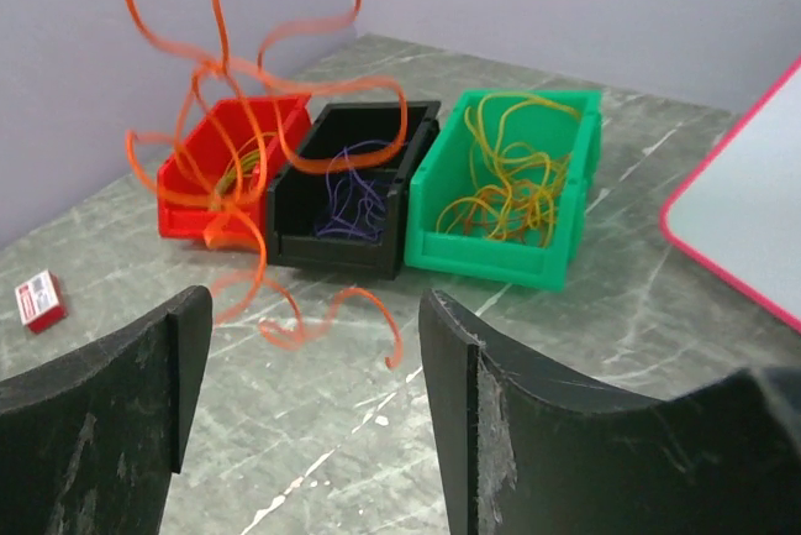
### Tell me whether the jaws would still fall short of the black bin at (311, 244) once pushed 300 millimeters along their axis. Yes or no?
no

### Which way, and how far, should the hand shift sideways to be centered on the black bin?
Approximately 14 millimeters to the left.

### left or right of the jaws: the pink-framed whiteboard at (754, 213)
Confirmed: right.

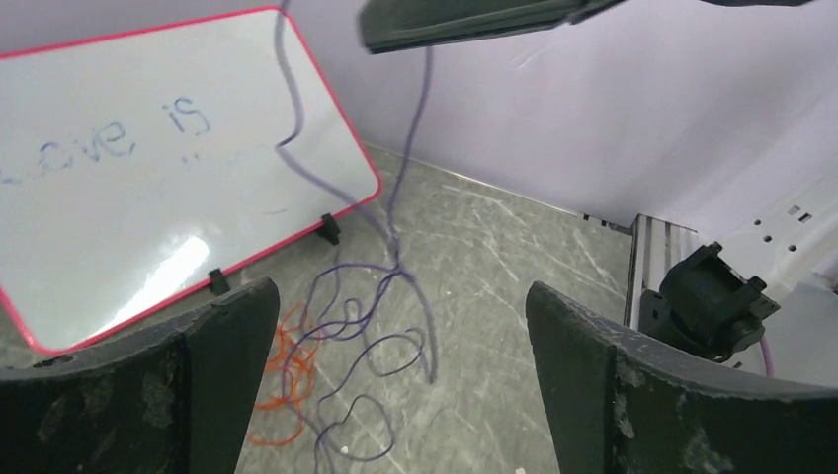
### Tell me whether the jaws would still fall short of the pink-framed whiteboard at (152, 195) once pushed 100 millimeters along their axis. Yes or no?
yes

### Which way, and how far, should the hand shift sideways to be centered on the pink-framed whiteboard?
Approximately 288 millimeters to the left.

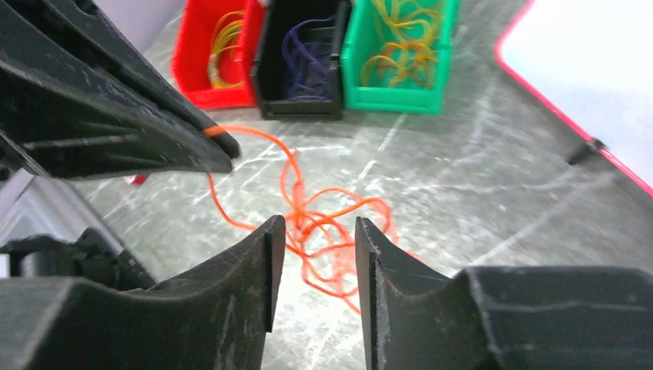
### Tell me whether the jaws would still fall short of the black bin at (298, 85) once pushed 670 millimeters along their axis. Yes or no?
no

### Which way, and how far, should the hand shift sideways to be centered on the black bin?
Approximately 47 millimeters to the left.

